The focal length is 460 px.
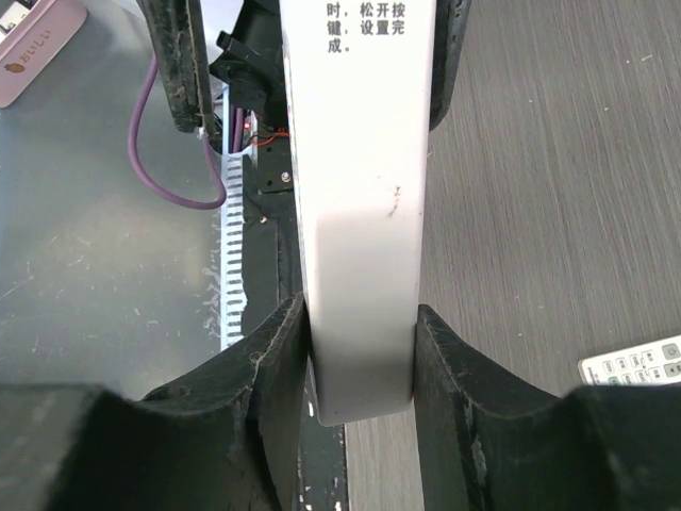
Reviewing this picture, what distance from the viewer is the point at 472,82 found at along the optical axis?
48.2cm

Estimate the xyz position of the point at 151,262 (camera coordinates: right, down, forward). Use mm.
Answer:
(-214, 8, 537)

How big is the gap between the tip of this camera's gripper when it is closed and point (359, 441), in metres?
0.33

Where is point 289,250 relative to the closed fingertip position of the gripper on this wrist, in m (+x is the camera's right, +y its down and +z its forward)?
(-0.059, -0.022, 0.345)

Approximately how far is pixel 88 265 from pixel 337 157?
1.805 ft

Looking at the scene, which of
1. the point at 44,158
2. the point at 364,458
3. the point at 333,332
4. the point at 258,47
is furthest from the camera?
the point at 44,158

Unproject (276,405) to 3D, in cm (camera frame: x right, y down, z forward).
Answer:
(-1.2, 2.9, 8.9)

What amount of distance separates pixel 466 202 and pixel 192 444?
0.44 m

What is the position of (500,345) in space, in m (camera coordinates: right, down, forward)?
(0.149, 0.083, 0.417)

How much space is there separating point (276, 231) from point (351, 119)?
1.357 ft

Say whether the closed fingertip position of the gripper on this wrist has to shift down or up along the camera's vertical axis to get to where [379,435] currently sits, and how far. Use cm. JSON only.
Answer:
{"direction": "down", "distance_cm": 15.3}

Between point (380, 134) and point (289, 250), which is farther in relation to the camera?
point (289, 250)

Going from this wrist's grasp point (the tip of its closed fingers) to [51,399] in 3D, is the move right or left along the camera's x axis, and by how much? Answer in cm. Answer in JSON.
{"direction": "left", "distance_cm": 2.8}

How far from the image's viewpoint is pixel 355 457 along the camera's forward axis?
43.2 cm

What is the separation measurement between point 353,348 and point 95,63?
66.6cm

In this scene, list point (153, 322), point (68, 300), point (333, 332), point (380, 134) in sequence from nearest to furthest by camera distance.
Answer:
point (380, 134)
point (333, 332)
point (153, 322)
point (68, 300)

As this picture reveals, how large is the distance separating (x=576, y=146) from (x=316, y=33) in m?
0.43

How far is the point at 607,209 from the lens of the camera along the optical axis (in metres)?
0.42

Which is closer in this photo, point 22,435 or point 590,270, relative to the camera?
point 22,435

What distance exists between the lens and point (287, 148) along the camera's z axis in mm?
511

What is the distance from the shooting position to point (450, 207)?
0.46 metres

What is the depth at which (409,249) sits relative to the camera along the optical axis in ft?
0.36

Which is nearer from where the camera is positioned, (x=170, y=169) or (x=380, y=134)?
(x=380, y=134)

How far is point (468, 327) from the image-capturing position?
1.408 ft

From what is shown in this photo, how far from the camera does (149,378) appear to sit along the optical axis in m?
0.51

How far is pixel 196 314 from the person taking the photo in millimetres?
507

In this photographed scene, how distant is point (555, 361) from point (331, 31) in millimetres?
397
